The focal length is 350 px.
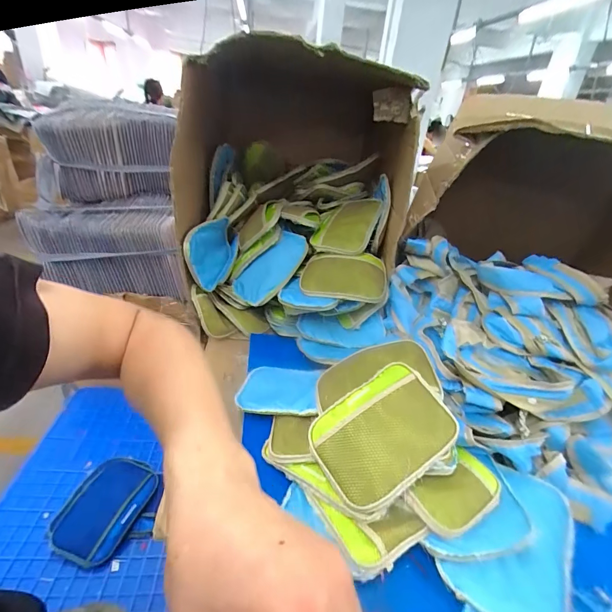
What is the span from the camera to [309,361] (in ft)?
2.31

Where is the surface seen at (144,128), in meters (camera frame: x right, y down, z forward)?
(-0.476, -0.525, 1.041)

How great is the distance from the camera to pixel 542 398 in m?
0.53

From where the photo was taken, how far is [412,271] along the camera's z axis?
74.8 cm

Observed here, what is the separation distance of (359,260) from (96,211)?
73.8 centimetres

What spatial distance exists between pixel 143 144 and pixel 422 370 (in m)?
0.99

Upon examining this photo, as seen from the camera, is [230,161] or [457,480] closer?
[457,480]

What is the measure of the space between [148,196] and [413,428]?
3.298 ft

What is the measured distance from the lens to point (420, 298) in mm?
770

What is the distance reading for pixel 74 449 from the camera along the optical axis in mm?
876

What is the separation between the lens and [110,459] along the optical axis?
848mm

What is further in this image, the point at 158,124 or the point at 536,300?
the point at 158,124

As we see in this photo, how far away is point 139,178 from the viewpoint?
105.1 cm

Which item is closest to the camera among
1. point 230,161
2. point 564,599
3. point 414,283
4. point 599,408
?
point 564,599

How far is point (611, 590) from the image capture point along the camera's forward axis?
0.43 metres

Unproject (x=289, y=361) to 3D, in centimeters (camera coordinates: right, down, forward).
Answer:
(-3.4, 11.1, 71.4)

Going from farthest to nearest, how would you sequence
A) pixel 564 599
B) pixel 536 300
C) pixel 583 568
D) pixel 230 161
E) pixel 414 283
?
1. pixel 230 161
2. pixel 414 283
3. pixel 536 300
4. pixel 583 568
5. pixel 564 599

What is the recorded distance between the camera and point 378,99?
730 mm

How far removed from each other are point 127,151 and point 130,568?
1019 millimetres

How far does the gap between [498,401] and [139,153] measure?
42.69 inches

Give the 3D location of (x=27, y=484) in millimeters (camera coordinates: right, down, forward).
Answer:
(-619, 398, 785)

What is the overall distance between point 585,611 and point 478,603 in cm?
13.5

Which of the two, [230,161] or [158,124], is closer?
[230,161]
